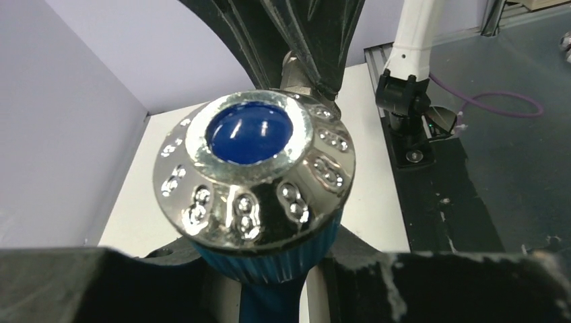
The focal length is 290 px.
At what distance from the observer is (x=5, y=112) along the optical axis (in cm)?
58.3

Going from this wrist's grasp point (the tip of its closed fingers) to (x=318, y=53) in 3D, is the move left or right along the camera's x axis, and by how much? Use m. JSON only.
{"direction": "right", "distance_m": 0.019}

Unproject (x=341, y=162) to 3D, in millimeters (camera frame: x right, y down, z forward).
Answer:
(11, 0, 61)

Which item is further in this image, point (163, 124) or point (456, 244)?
point (163, 124)

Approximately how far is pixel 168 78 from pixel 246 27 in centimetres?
82.2

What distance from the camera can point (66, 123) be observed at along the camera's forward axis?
70.1 cm

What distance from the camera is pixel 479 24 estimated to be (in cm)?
71.0

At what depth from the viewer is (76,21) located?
2.447 ft

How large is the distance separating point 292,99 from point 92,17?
0.91 metres

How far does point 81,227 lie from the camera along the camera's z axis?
69.7 centimetres

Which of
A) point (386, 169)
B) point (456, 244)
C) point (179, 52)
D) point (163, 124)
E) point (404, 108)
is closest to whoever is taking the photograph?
point (456, 244)

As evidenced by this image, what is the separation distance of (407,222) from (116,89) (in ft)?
2.88

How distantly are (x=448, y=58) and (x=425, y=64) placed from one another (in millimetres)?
284

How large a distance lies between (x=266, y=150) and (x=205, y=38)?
0.82m

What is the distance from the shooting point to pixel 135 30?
76.5 centimetres

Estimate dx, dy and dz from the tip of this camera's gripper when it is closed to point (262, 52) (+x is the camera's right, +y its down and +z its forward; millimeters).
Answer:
(-10, -77, 8)

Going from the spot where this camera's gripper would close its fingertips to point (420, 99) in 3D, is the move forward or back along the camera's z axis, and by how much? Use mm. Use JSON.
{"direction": "forward", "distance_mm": 363}

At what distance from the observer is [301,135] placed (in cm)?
6.2

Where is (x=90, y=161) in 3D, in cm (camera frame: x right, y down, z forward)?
(-51.4, -0.7, 74.8)

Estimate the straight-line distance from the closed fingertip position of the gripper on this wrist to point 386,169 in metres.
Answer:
0.47

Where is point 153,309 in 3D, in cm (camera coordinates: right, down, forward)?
(-2.1, 2.2, 4.4)

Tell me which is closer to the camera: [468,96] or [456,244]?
[456,244]

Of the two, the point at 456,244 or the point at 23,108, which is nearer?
the point at 456,244

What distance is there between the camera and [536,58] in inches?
24.59

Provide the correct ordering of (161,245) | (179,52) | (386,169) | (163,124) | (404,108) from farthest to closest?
(163,124), (179,52), (161,245), (386,169), (404,108)

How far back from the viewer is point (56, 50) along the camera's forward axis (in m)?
0.71
